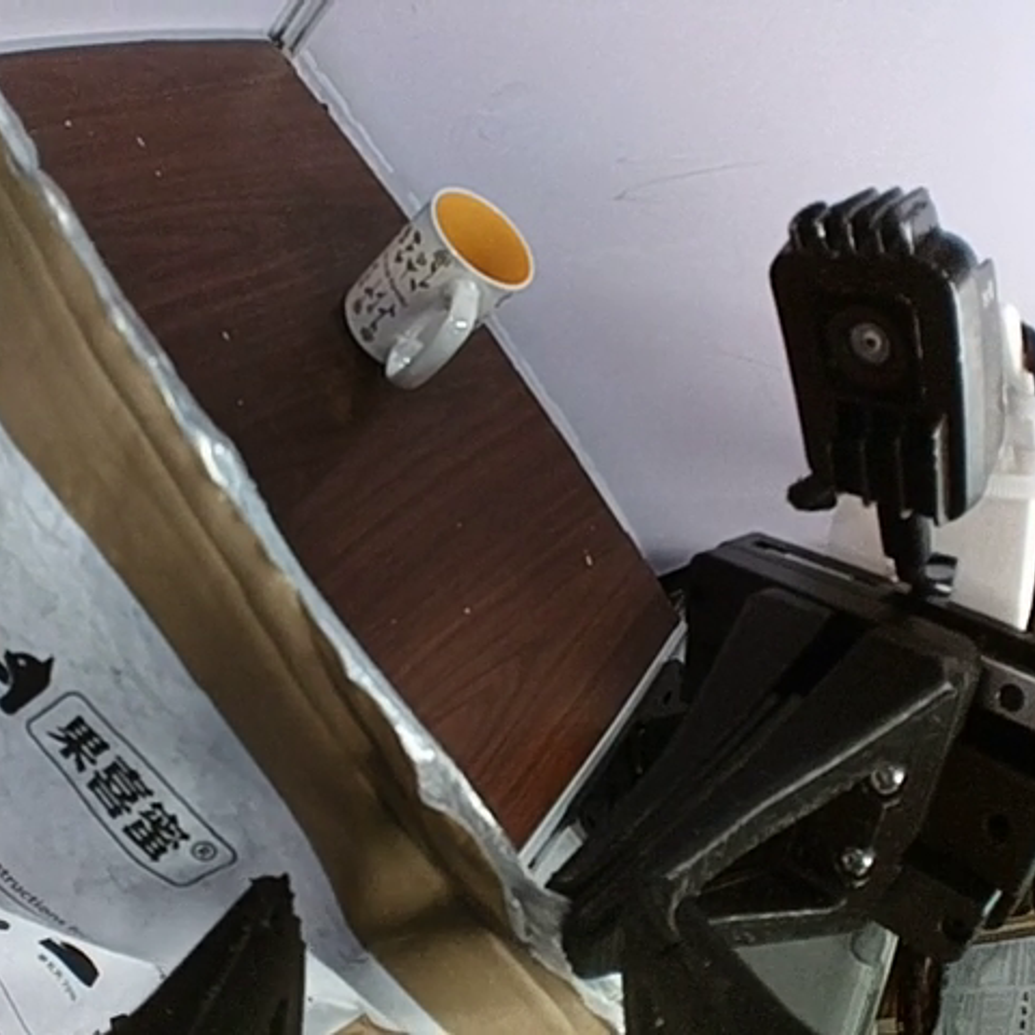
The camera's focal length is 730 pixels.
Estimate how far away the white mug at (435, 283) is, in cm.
52.4
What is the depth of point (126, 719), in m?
0.104
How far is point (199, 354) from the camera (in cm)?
43.1
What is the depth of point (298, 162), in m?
0.557
